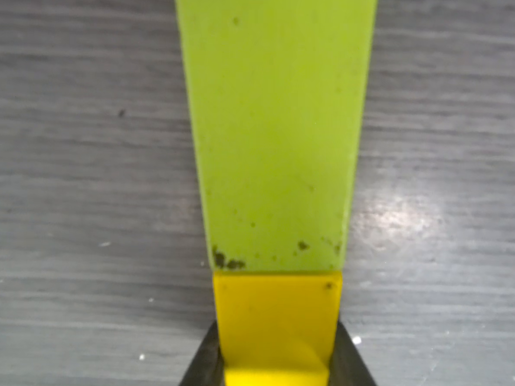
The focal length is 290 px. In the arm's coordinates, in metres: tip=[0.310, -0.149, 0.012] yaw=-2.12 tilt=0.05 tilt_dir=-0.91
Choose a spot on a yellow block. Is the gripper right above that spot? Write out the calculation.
Yellow block: pixel (276, 310)
Where the gripper would land: (270, 341)
Offset right in the image ≈ 0.001 m
Offset up in the image ≈ 0.029 m
Image right, in the arm's axes = (cos(yaw), sin(yaw)) = (cos(-2.12), sin(-2.12)) = (-0.522, -0.853)
Image up, in the arm's axes = (-sin(yaw), cos(yaw)) = (0.853, -0.522)
Move = offset right × image right + offset up × image up = 0.001 × (-0.522, -0.853) + 0.029 × (0.853, -0.522) = (0.024, -0.016) m
Target = tip + move = (0.310, -0.149) + (0.024, -0.016) = (0.334, -0.165) m
Length of the move = √(0.024² + (-0.016)²) = 0.029 m
Lined up (within 0.02 m)? 0.029 ≥ 0.02, so no
